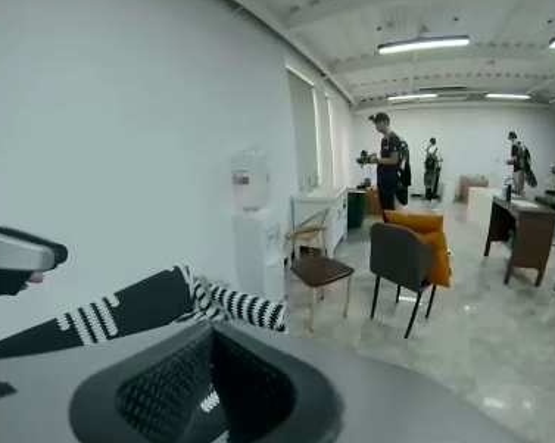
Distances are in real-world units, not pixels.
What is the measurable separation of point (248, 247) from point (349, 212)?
2527 mm

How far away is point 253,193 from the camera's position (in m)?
1.68

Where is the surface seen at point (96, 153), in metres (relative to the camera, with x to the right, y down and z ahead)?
(-0.846, -0.331, 0.803)

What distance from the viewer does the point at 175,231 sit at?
127.6 cm

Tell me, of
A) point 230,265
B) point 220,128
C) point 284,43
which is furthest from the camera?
point 284,43

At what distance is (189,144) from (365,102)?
5.26 metres

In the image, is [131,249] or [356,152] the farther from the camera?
[356,152]

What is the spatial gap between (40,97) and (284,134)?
7.592 feet

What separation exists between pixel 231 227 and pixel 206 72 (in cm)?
122.2

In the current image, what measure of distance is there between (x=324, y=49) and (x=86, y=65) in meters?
3.50

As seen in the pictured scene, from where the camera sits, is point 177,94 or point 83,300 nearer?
point 83,300

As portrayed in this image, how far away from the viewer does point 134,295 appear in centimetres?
97.8

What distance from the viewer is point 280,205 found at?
8.148 feet

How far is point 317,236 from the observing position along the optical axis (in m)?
2.46

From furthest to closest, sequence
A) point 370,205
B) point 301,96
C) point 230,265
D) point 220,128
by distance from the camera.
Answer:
point 370,205
point 301,96
point 230,265
point 220,128

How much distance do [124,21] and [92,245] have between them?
50.66 inches

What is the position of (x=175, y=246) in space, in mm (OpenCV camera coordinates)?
(-627, 162, 1283)

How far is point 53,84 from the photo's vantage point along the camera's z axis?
0.56m

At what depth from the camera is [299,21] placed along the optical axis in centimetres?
202.0

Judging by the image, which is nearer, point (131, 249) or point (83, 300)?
point (83, 300)

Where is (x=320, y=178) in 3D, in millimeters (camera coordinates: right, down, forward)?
(695, -678, 3621)

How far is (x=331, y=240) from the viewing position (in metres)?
2.66

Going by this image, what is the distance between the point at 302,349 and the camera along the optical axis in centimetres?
8.2
